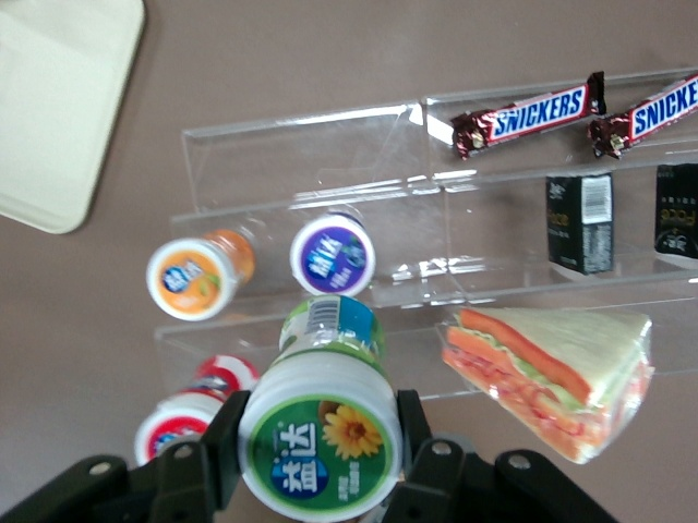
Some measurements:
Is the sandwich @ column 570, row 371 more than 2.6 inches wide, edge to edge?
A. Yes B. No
A.
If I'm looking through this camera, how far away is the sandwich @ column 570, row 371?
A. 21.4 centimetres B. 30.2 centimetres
A.
